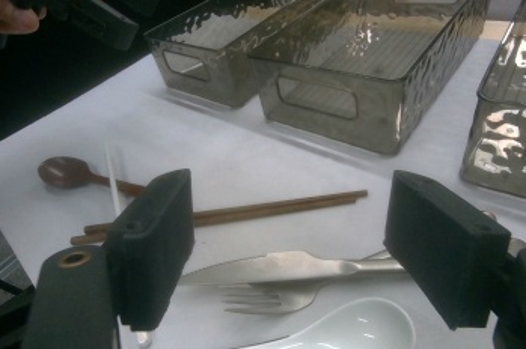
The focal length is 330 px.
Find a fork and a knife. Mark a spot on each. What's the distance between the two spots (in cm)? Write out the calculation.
Fork: at (269, 298), depth ≈ 21.4 cm
Knife: at (288, 265), depth ≈ 21.6 cm
Offset across the image ≈ 2.5 cm
Depth offset = 21.6 - 21.4 = 0.2 cm
Straight-line distance = √(offset across the image² + depth offset²) = √(2.5² + 0.2²) = 2.5 cm
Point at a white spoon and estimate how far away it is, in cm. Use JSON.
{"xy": [368, 324], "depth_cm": 18.3}
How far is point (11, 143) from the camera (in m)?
0.455
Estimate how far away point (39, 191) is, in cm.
36.1
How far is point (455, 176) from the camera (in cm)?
25.6
